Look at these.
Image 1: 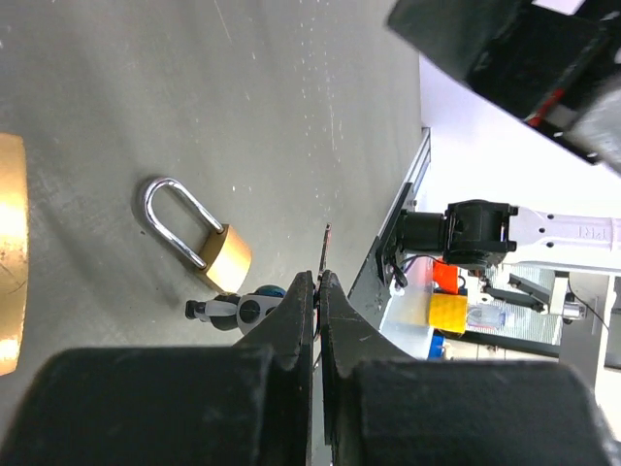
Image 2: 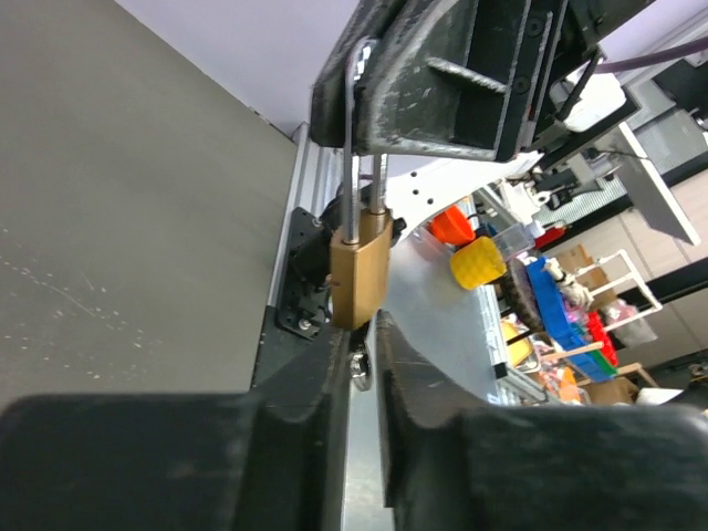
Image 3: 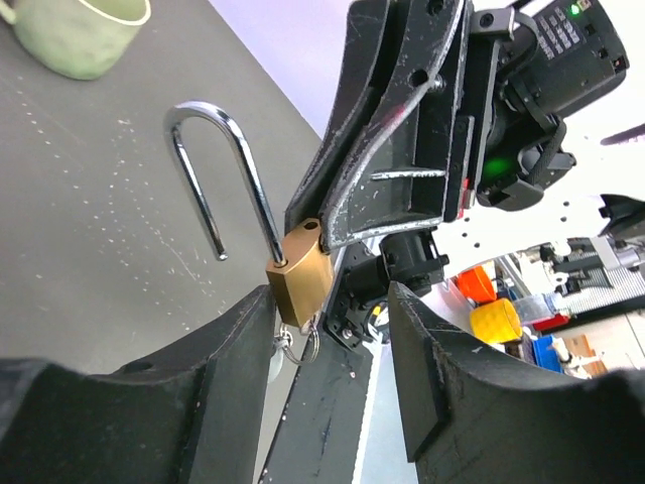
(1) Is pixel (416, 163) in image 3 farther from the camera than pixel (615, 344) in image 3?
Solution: No.
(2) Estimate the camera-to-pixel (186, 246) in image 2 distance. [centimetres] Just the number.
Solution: 45.5
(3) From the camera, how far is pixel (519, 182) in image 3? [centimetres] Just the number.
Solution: 27.9
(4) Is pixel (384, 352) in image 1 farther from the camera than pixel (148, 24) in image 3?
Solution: No.
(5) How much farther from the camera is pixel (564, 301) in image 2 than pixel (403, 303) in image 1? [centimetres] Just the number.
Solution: 103.3
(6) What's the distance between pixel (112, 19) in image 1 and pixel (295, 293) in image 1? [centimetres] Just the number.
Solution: 12.2
